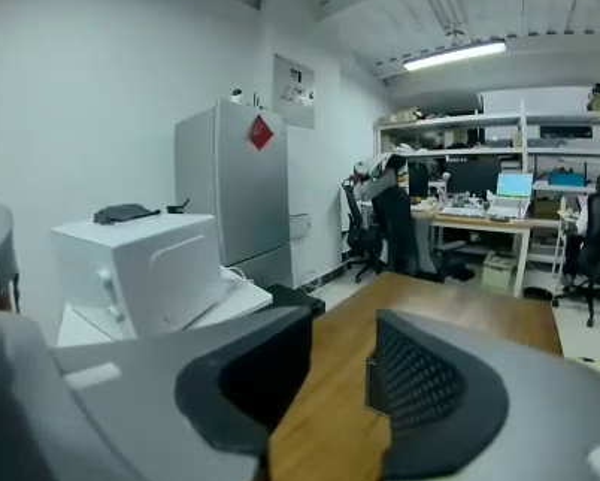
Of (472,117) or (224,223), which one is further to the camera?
(472,117)

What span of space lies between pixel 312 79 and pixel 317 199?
1.164 m

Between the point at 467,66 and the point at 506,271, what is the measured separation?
9.307 ft

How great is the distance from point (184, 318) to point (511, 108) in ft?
17.873

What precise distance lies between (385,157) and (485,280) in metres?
1.763

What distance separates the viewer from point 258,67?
1549 mm

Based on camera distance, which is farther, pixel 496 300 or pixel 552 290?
pixel 552 290

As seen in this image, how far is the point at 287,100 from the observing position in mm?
1668

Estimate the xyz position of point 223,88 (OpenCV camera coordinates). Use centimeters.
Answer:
(-62.7, -109.5, 146.1)

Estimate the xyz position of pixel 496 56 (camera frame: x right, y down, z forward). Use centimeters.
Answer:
(256.1, -243.2, 164.8)

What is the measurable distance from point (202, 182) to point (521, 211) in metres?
2.361

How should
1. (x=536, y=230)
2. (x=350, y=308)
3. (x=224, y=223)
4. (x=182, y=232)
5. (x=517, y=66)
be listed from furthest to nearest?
(x=536, y=230) > (x=517, y=66) > (x=224, y=223) > (x=350, y=308) > (x=182, y=232)

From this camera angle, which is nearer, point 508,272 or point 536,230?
point 508,272

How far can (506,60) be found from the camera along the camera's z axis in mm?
1579

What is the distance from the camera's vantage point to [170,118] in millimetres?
1295

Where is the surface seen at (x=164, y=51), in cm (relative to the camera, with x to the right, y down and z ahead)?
(-97.7, -117.5, 112.1)

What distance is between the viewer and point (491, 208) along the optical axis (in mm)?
1608

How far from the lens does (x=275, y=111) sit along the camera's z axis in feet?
5.315

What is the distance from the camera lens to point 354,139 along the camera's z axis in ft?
8.274

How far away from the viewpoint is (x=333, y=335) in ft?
1.826

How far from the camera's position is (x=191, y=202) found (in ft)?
4.181

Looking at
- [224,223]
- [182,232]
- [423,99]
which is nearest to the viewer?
[182,232]

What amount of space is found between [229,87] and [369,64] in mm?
2315
